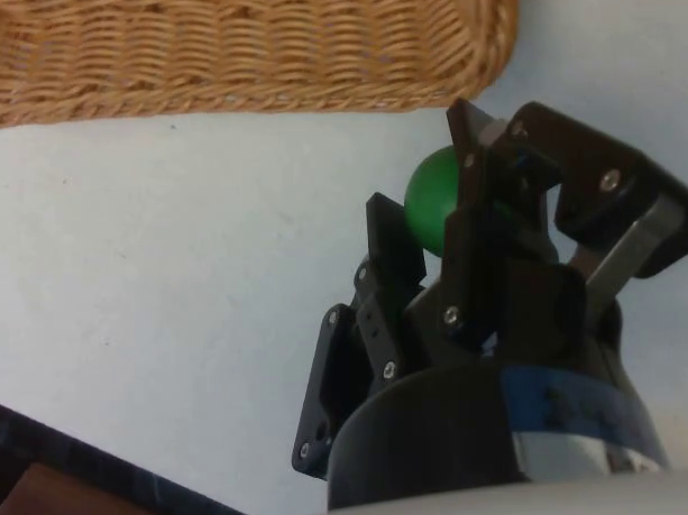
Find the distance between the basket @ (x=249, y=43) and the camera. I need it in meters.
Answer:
Looks like 0.314 meters.
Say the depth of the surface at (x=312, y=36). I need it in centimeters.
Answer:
Somewhere near 30.8 centimeters.
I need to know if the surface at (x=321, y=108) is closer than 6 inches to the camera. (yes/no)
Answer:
No
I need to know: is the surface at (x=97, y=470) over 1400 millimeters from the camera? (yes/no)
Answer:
No
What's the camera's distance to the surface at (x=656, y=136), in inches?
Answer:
Close to 13.7 inches.
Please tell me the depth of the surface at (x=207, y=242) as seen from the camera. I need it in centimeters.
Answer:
It's roughly 46.1 centimeters from the lens.
